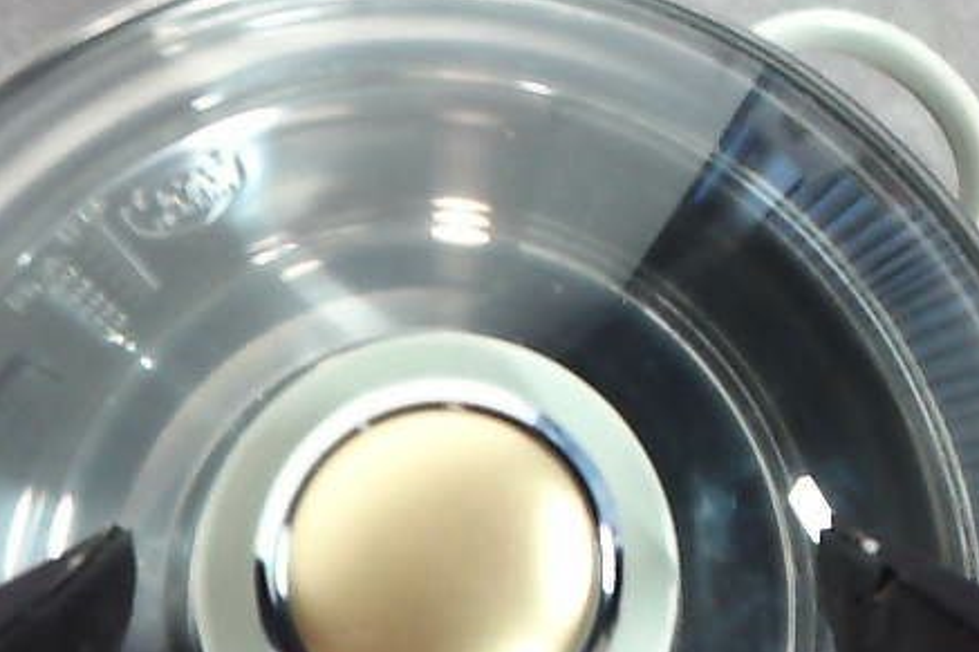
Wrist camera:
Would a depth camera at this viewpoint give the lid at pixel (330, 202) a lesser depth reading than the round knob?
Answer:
no
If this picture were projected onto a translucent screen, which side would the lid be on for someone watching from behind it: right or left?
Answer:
right
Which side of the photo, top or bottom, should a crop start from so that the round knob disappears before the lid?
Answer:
bottom
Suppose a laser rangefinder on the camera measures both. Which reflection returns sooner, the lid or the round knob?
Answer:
the round knob
